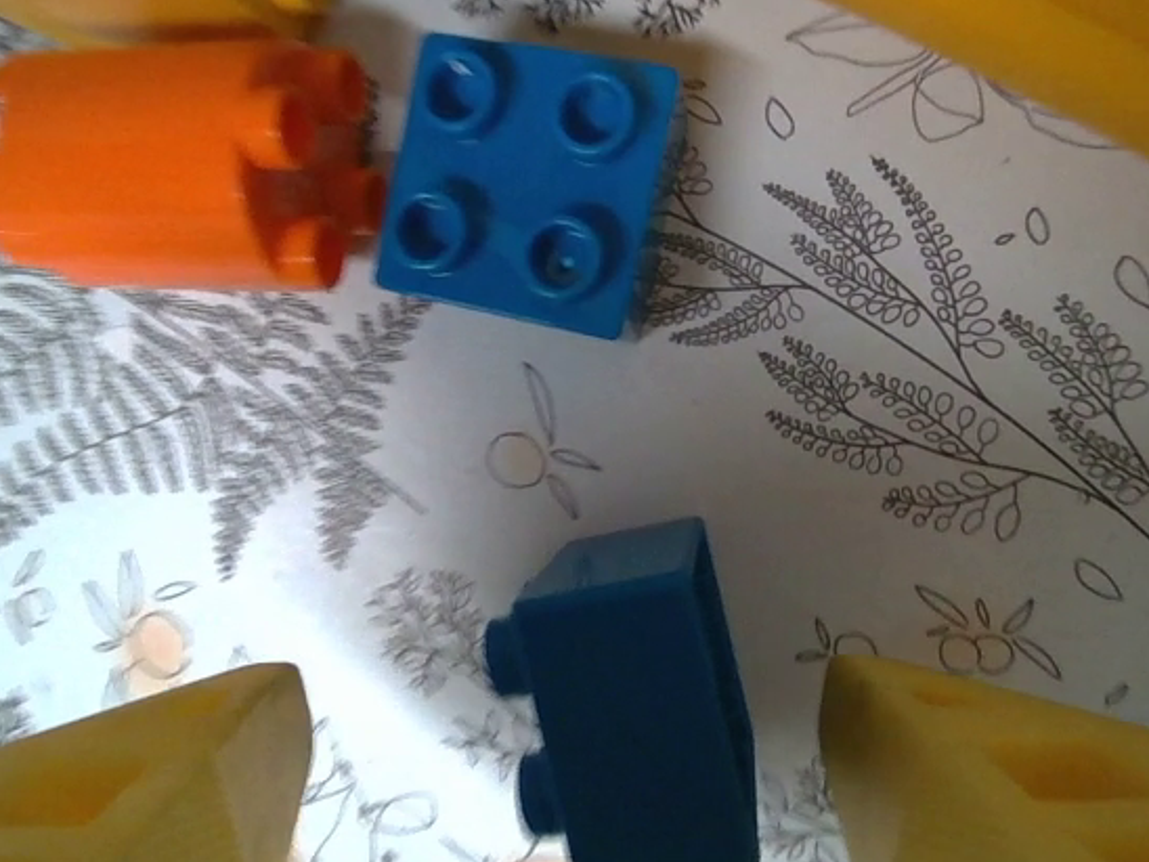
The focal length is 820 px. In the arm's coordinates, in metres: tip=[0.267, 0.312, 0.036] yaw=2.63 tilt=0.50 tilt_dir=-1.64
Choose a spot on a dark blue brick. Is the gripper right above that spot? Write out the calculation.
Dark blue brick: pixel (634, 733)
Going straight down, the gripper lands at: (566, 697)
Offset right in the image ≈ 0.009 m
Offset up in the image ≈ 0.000 m
Image right, in the arm's axes = (cos(yaw), sin(yaw)) = (cos(2.63), sin(2.63)) = (-0.872, 0.490)
Image up, in the arm's axes = (-sin(yaw), cos(yaw)) = (-0.490, -0.872)
Move = offset right × image right + offset up × image up = 0.009 × (-0.872, 0.490) + 0.000 × (-0.490, -0.872) = (-0.008, 0.004) m
Goal = tip + move = (0.267, 0.312) + (-0.008, 0.004) = (0.259, 0.316) m
Length of the move = √((-0.008)² + 0.004²) = 0.009 m
Lined up (within 0.02 m)? 0.009 < 0.02, so yes
